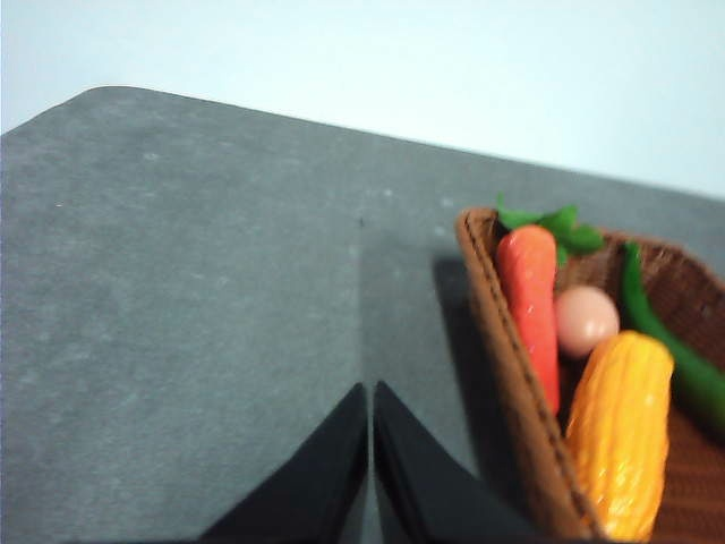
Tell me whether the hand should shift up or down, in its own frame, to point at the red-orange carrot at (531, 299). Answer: Down
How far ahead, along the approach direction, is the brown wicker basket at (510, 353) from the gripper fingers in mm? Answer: ~119 millimetres
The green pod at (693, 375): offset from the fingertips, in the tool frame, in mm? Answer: 195 millimetres right, then 98 millimetres down, then 168 millimetres forward
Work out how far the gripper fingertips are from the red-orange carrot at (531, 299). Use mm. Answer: ~226 millimetres
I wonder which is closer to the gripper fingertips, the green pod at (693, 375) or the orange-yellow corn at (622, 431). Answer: The orange-yellow corn
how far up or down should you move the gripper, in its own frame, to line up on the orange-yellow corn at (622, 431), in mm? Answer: 81 millimetres down
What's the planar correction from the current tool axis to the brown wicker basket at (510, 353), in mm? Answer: 68 millimetres right, then 55 millimetres down
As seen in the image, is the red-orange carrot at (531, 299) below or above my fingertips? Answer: Above
